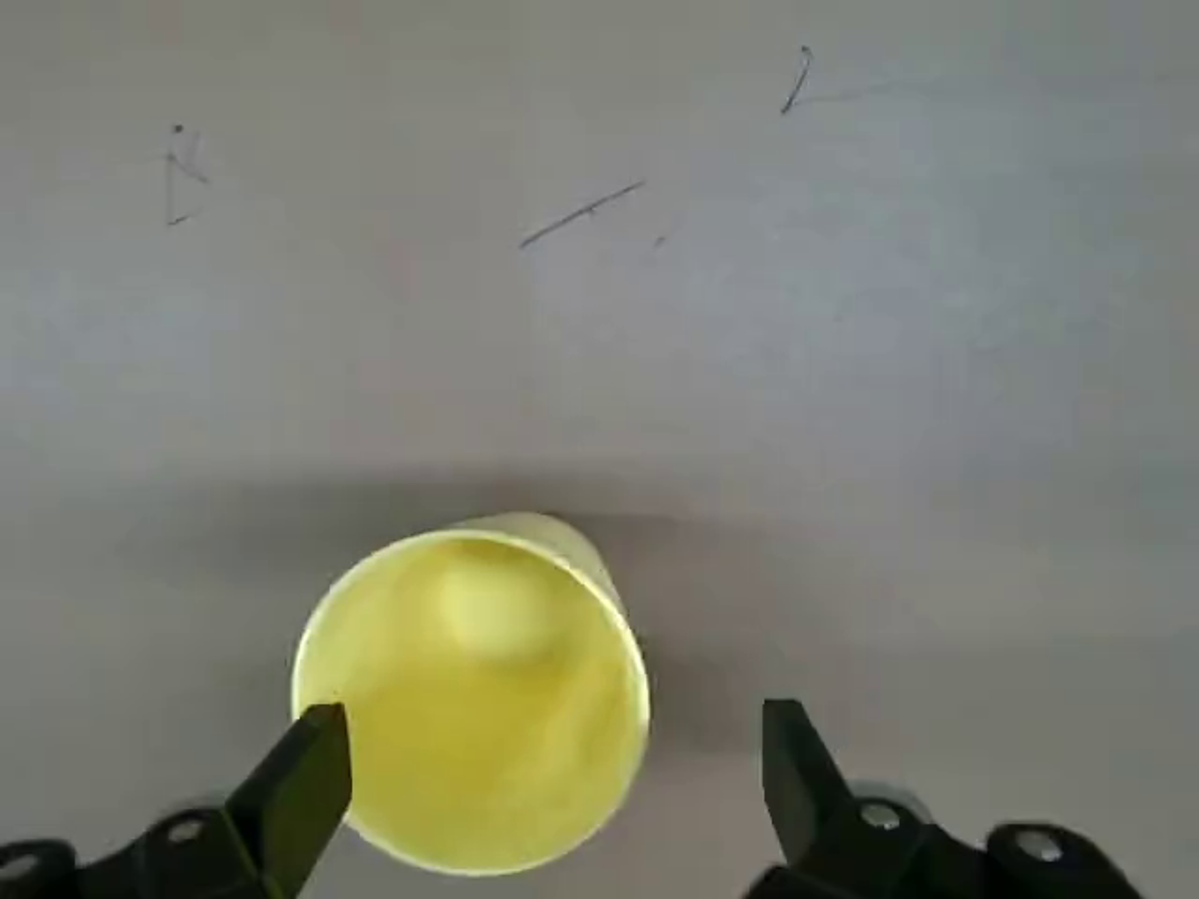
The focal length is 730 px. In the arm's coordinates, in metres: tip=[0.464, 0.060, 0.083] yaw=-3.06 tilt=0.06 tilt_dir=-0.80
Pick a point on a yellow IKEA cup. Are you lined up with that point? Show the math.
Yellow IKEA cup: pixel (476, 650)
Where the gripper would land: (583, 615)
Offset right in the image ≈ -0.033 m
Offset up in the image ≈ -0.011 m
Image right, in the arm's axes = (cos(yaw), sin(yaw)) = (cos(-3.06), sin(-3.06)) = (-0.997, -0.082)
Image up, in the arm's axes = (-sin(yaw), cos(yaw)) = (0.082, -0.997)
Move = offset right × image right + offset up × image up = -0.033 × (-0.997, -0.082) + (-0.011) × (0.082, -0.997) = (0.032, 0.014) m
New position = tip + move = (0.464, 0.060) + (0.032, 0.014) = (0.496, 0.074) m
Distance to move = √(0.032² + 0.014²) = 0.035 m
Lined up (within 0.02 m)? 0.035 ≥ 0.02, so no
